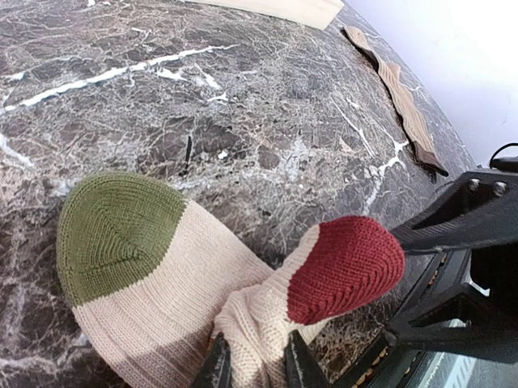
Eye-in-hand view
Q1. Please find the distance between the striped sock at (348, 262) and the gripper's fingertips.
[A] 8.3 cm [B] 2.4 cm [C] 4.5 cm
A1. C

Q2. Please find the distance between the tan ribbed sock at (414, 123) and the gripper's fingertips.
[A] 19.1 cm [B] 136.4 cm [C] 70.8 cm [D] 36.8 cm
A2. D

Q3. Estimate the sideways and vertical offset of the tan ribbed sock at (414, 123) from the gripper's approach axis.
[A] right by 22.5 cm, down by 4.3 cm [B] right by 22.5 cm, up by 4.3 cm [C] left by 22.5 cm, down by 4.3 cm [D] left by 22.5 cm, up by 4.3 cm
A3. B

